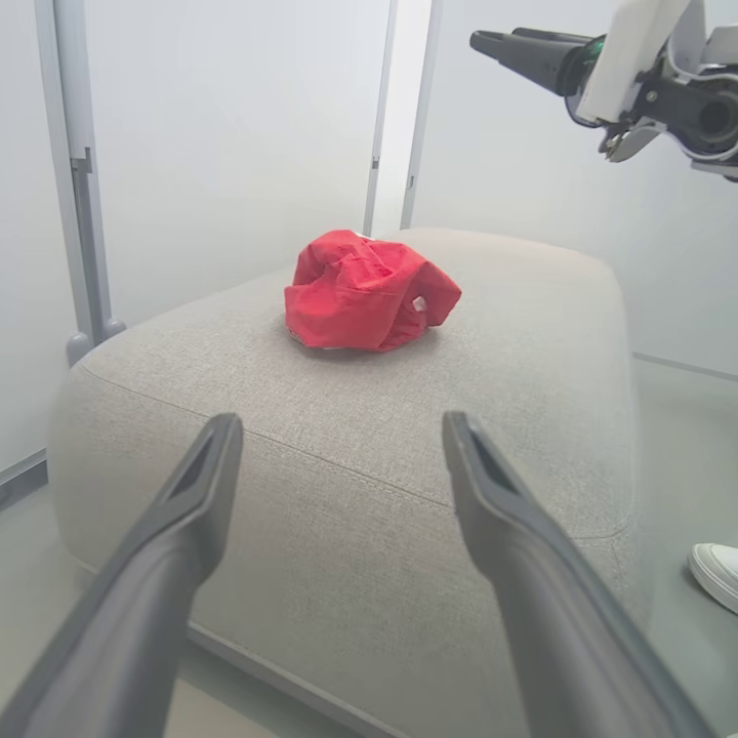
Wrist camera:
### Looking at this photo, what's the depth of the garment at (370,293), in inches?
Roughly 17 inches.

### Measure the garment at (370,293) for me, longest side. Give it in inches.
Around 6 inches, longest side.

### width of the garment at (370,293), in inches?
Something like 4 inches.

